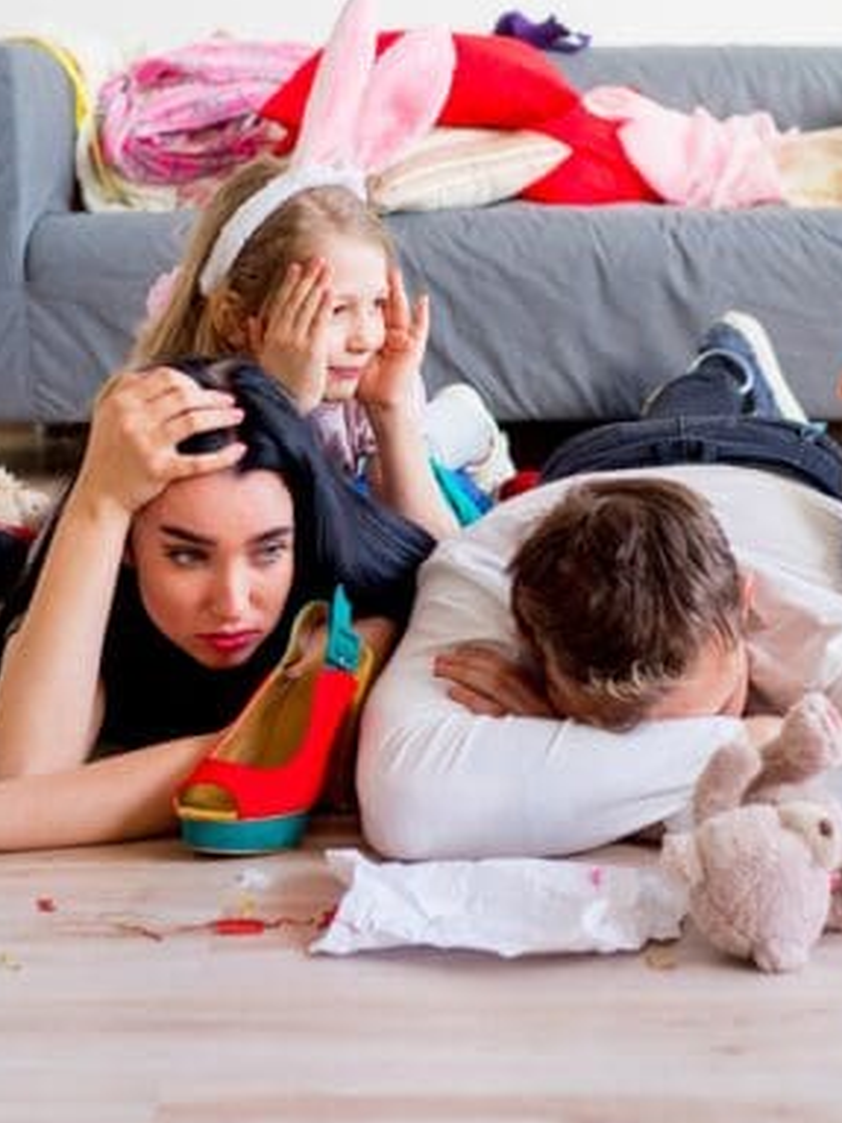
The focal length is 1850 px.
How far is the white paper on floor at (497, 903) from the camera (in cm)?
117.1
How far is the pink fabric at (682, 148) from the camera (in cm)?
333.6
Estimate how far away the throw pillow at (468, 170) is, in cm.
319.1
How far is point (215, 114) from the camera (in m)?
3.230
